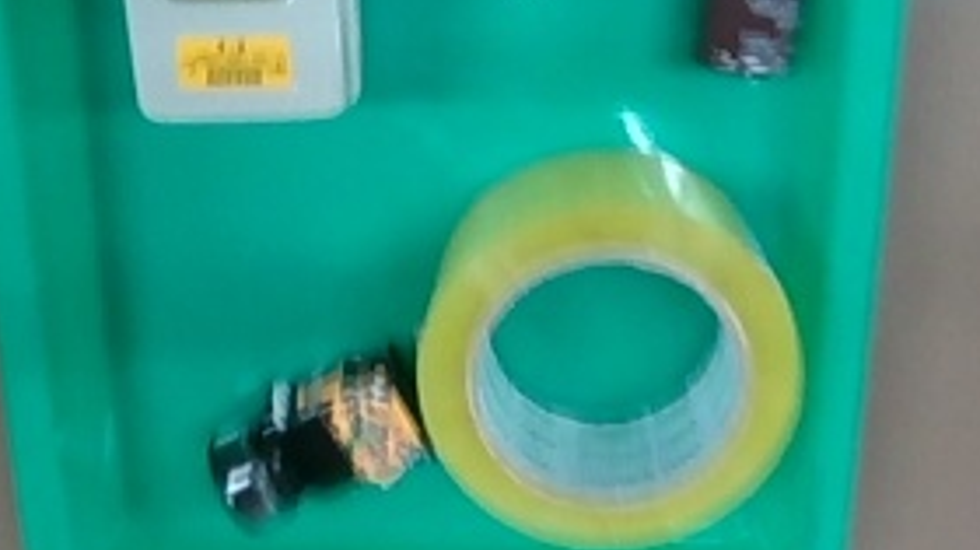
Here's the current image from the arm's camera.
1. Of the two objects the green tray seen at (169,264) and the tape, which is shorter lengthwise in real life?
tape
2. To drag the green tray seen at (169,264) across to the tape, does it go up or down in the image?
down
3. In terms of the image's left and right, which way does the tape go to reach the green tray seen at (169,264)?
left
